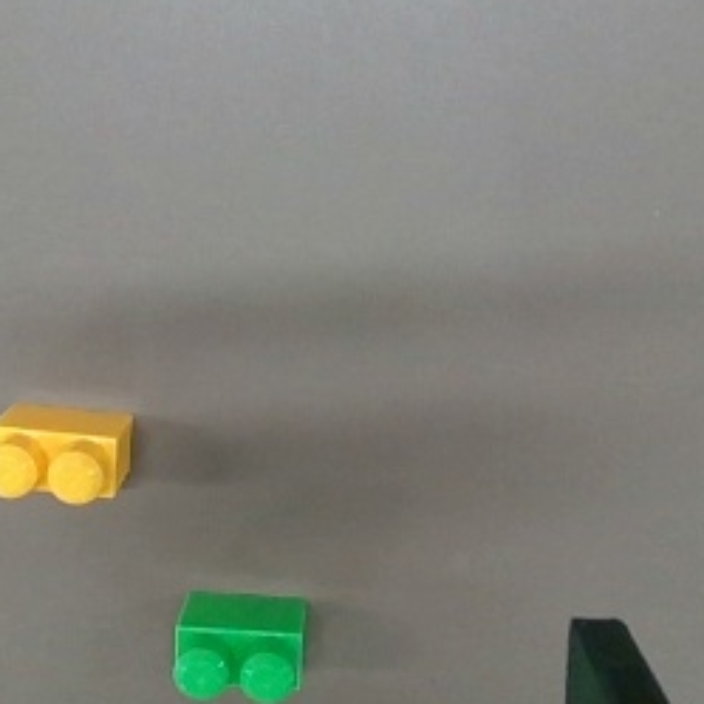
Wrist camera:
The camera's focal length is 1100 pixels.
Prompt: If the small green brick at column 233, row 640 were slid straight up to the top edge of the photo, would it still be in the right half?
Response: No

Prompt: If this photo were rotated 90 degrees clockwise, would the small green brick at column 233, row 640 end up below or above the yellow block at column 63, row 450?
Response: Below

Prompt: Using screen coordinates where y increases downward, is the dy needed to move a cursor from the yellow block at column 63, row 450 to the small green brick at column 233, row 640 negative or positive?
Response: Positive

Prompt: Which way should the yellow block at column 63, row 450 slide to get closer to the centre of the photo, right or left?
Response: Right

